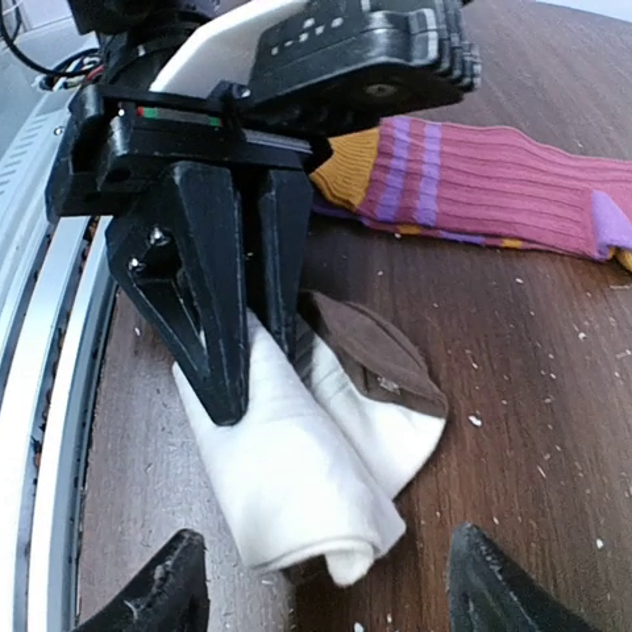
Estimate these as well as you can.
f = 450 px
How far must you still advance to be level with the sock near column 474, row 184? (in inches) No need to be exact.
approx. 7 inches

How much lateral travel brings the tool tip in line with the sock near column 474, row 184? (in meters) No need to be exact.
right 0.08 meters

